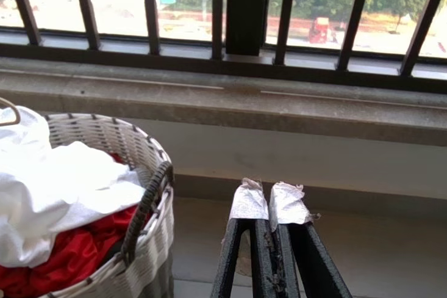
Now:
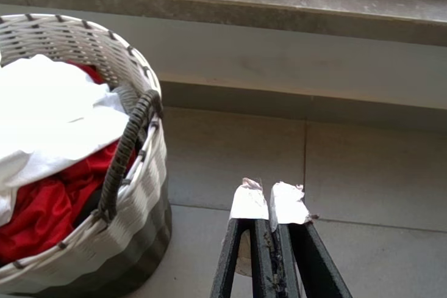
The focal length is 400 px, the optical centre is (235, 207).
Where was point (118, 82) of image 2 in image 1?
[136, 166]
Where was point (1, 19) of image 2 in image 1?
[48, 117]
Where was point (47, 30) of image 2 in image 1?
[83, 125]
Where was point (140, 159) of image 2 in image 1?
[155, 216]
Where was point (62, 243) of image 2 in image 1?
[89, 278]
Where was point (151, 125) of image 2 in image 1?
[165, 191]
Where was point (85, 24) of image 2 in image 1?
[114, 120]
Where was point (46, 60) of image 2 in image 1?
[81, 145]
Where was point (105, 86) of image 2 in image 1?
[126, 166]
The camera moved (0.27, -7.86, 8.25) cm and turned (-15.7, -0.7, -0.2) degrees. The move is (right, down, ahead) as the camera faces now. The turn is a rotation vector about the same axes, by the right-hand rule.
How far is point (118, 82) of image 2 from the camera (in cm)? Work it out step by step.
In image 1: (136, 166)
Lens distortion: small
Corrected for the turn = (136, 166) rotated by (15.7, 0.7, 0.2) degrees = (135, 49)
Parallax in y = 49 - 82 = -33 px
Pixels from centre = 49 - 207 = -158 px
Depth = (focal length * move down - pixels from centre * move ahead) / parallax = (400 * (-7.86) - (-158) * 8.25) / (-33) = (-3144 - (-1303.5)) / (-33) = -1840.5 / (-33) = 55.8 cm
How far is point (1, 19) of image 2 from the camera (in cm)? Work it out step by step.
In image 1: (48, 117)
Lens distortion: small
Corrected for the turn = (48, 117) rotated by (15.7, 0.7, 0.2) degrees = (35, -9)
Parallax in x = 35 - 1 = 34 px
Pixels from centre = 35 - 235 = -200 px
Depth = (focal length * move right - pixels from centre * move ahead) / parallax = (400 * 0.27 - (-200) * 8.25) / 34 = (108 - (-1650)) / 34 = 1758 / 34 = 51.7 cm
